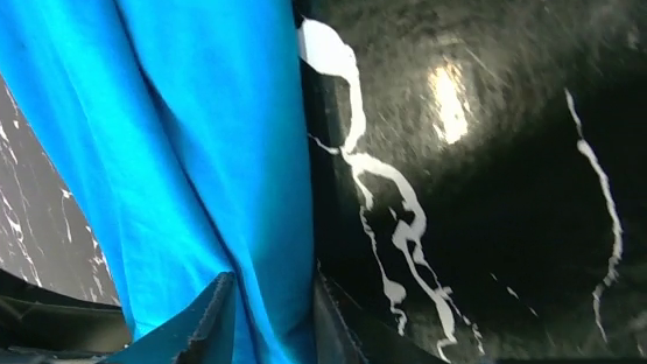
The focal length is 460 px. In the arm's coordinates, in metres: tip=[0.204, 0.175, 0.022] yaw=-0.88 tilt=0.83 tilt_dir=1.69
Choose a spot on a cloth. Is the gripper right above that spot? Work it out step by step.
Cloth: at (146, 56)
Spot straight below the gripper: (273, 285)
Offset right in the picture ≈ -0.045 m
Offset up in the picture ≈ 0.068 m
Picture right, in the arm's axes = (cos(yaw), sin(yaw)) = (cos(-0.88), sin(-0.88)) = (0.637, -0.771)
Picture up, in the arm's axes = (-sin(yaw), cos(yaw)) = (0.771, 0.637)
Move = offset right · picture right + offset up · picture up = -0.045 · (0.637, -0.771) + 0.068 · (0.771, 0.637) = (0.024, 0.078) m
Goal = tip + move = (0.204, 0.175) + (0.024, 0.078) = (0.228, 0.253) m
Length of the move = √(0.024² + 0.078²) = 0.082 m
Lined up (within 0.02 m)? 0.082 ≥ 0.02, so no
